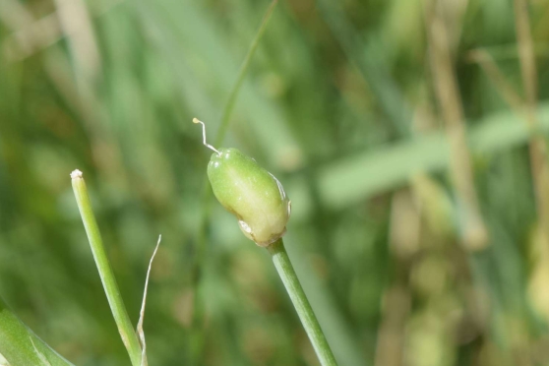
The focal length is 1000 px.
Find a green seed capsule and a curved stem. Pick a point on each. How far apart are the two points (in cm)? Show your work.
Green seed capsule: at (249, 194), depth ≈ 8.3 cm
Curved stem: at (111, 288), depth ≈ 8.7 cm
Offset in the image plane ≈ 1.5 cm
Depth offset = 8.7 - 8.3 = 0.4 cm
Straight-line distance = sqrt(offset in the image plane^2 + depth offset^2) = sqrt(1.5^2 + 0.4^2) = 1.6 cm
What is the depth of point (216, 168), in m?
0.083
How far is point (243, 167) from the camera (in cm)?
8.3
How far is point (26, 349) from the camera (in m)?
0.085
